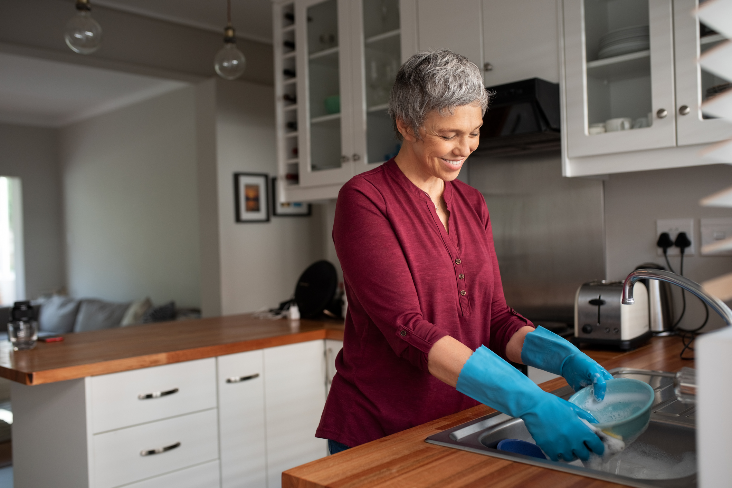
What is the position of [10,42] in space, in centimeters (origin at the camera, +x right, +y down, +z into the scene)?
(-194, -110, 329)

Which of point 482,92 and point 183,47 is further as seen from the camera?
point 183,47

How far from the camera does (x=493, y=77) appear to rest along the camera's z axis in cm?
226

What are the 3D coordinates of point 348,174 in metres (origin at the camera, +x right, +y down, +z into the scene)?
(-0.08, -0.33, 2.80)

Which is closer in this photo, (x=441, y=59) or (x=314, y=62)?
(x=441, y=59)

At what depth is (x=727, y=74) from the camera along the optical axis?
549 mm

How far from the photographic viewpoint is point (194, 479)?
211cm

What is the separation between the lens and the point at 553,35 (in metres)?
2.06

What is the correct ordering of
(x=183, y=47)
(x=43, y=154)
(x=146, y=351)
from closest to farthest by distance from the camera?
(x=146, y=351) → (x=183, y=47) → (x=43, y=154)

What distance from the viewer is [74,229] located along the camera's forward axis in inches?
282

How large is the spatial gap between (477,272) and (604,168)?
94 centimetres

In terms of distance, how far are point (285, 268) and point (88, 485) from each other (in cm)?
279

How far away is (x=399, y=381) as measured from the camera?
3.95 feet

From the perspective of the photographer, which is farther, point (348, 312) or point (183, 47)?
point (183, 47)

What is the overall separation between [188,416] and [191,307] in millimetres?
3619

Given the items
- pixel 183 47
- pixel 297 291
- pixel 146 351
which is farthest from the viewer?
pixel 183 47

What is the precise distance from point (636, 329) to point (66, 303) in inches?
228

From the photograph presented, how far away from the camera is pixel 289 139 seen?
10.3ft

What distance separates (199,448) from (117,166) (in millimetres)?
4958

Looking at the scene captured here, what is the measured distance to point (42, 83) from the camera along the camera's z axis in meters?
5.67

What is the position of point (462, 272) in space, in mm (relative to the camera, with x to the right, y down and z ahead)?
(197, 57, 1229)

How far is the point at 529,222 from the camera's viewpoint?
8.13 feet

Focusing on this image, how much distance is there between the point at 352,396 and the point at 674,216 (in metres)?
1.48
